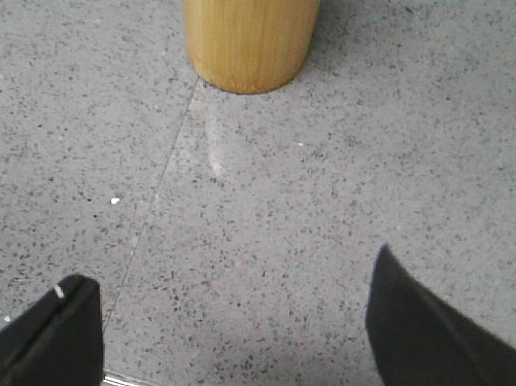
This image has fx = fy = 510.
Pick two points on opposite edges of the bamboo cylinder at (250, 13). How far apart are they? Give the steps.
True size ≈ 7.4 cm
Endpoints: (183, 13), (315, 13)
Size in pixels = 315 − 183 = 132 px
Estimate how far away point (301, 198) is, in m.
0.286
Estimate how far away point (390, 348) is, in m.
0.101
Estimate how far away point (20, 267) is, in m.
0.266
